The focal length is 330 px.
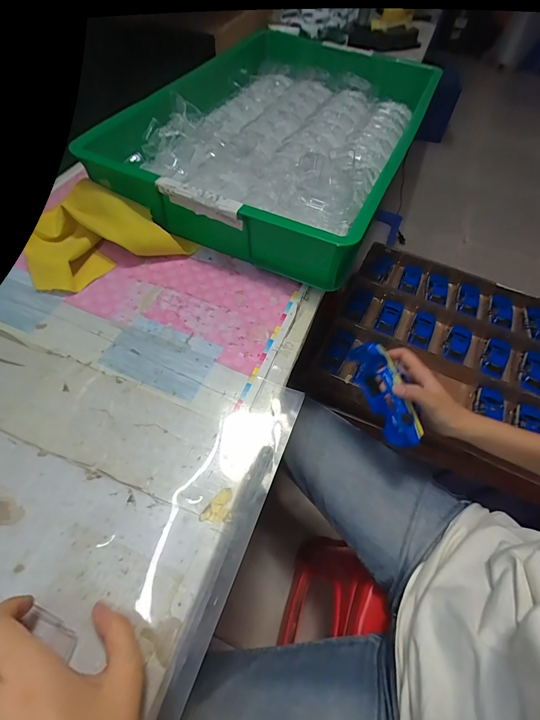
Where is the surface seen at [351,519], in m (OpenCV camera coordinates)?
(0.118, 0.228, 0.479)

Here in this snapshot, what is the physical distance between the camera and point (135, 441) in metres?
0.299

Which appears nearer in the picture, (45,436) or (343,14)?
(45,436)

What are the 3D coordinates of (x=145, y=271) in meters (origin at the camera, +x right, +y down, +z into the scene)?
(-0.150, -0.106, 0.402)

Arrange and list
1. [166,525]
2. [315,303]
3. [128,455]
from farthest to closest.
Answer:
[315,303], [128,455], [166,525]

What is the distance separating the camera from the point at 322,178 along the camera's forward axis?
16.87 inches

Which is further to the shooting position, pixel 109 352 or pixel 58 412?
pixel 109 352

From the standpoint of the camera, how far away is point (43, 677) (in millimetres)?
172

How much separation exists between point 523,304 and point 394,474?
27.59 inches

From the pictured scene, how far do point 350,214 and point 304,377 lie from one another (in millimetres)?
361

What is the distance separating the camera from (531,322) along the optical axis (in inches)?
33.64

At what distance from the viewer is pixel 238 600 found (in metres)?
0.845

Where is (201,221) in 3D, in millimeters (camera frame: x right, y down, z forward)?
(-84, -170, 410)

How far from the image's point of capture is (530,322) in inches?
33.66

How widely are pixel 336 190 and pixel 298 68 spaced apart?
0.396 meters

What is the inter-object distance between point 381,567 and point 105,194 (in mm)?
599

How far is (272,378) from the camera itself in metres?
0.340

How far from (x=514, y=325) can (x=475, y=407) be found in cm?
28.9

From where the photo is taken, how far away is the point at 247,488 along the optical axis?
0.928 feet

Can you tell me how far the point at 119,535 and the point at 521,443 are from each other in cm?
41.7

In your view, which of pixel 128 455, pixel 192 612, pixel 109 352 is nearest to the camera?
pixel 192 612

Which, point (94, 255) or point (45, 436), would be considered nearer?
point (45, 436)

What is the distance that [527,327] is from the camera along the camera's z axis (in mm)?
842
